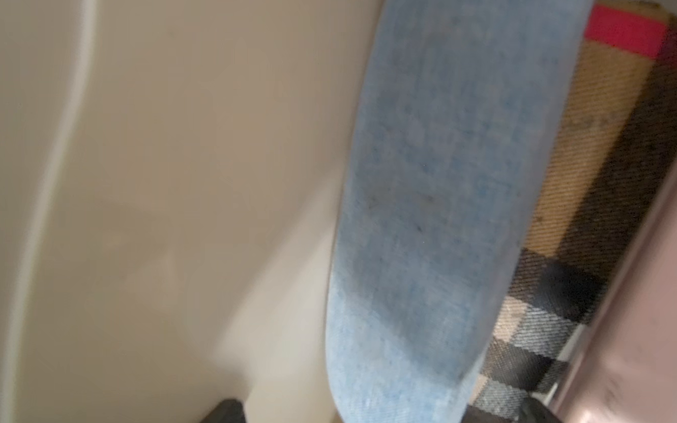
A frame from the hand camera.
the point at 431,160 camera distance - 90 millimeters
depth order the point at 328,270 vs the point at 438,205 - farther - The point at 328,270
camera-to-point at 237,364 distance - 95 millimeters
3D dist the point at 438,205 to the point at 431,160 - 11 millimeters
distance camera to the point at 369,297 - 109 millimeters
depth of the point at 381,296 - 107 millimeters
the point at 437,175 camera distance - 90 millimeters
